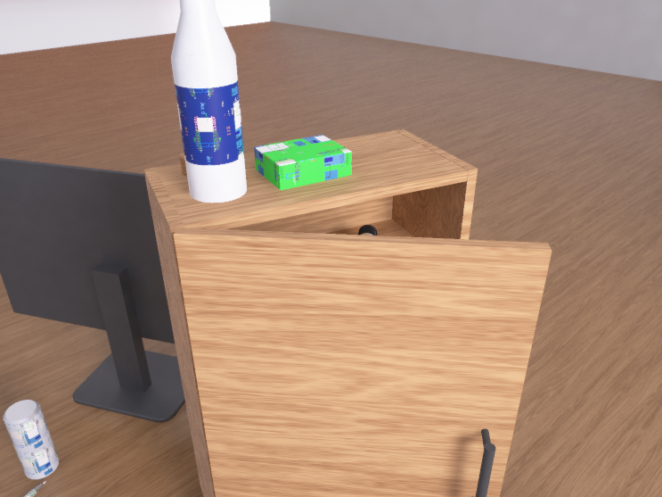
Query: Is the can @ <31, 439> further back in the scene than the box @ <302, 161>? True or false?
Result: True.
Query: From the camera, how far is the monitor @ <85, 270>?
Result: Approximately 40.2 inches.
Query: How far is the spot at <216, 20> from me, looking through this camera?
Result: Approximately 20.1 inches.
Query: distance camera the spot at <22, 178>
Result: Approximately 37.7 inches.
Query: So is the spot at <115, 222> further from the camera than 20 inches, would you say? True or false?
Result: True.
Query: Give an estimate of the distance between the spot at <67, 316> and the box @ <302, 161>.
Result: Approximately 28.6 inches.
